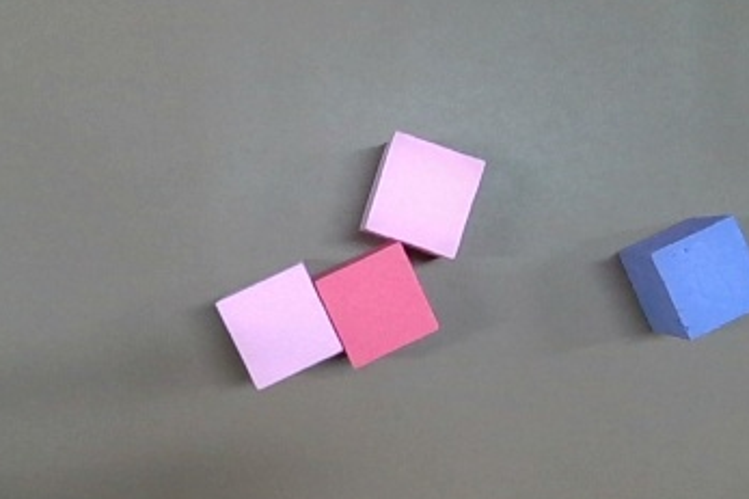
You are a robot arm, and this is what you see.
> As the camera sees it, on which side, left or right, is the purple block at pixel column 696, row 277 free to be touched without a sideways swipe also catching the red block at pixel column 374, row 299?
Right.
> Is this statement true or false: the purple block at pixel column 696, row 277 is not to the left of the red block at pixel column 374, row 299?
True.
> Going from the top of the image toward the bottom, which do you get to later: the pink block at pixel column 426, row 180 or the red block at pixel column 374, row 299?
The red block.
